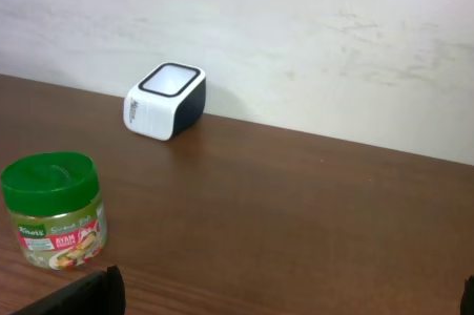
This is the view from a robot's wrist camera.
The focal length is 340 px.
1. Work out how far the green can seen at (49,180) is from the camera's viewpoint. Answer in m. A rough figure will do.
0.27 m
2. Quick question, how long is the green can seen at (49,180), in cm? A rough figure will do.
10 cm
